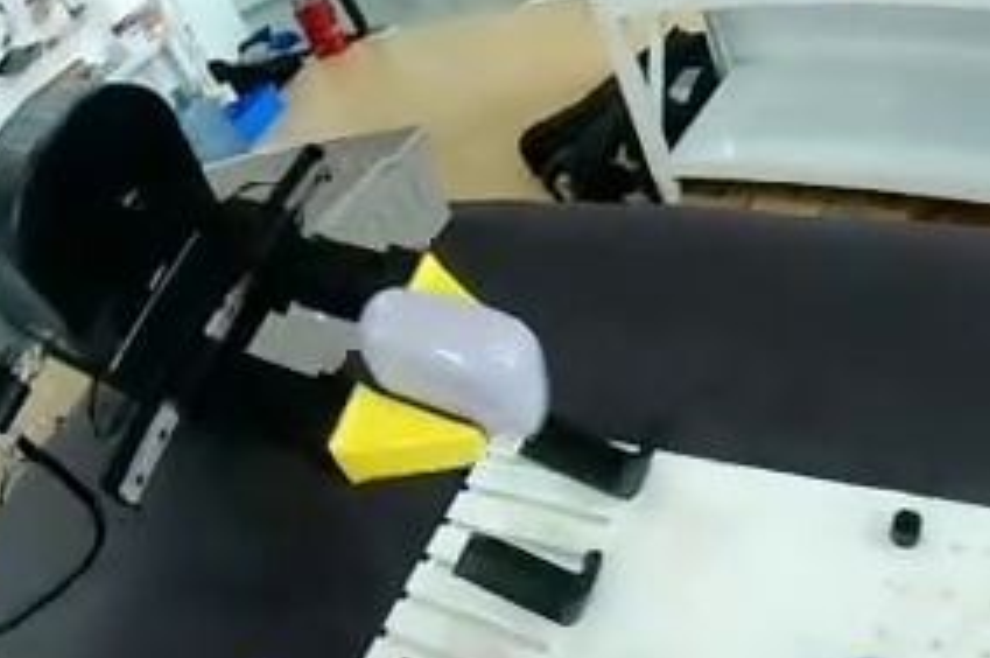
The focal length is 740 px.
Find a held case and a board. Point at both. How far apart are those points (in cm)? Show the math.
Held case: at (456, 358), depth ≈ 18.1 cm
Board: at (715, 638), depth ≈ 26.4 cm
Gap across the image ≈ 12.3 cm
Depth gap = 26.4 - 18.1 = 8.3 cm
Straight-line distance = √(gap across the image² + depth gap²) = √(12.3² + 8.3²) = 14.8 cm
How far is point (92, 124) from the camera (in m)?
0.15
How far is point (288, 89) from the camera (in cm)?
371.3
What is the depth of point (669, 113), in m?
1.66
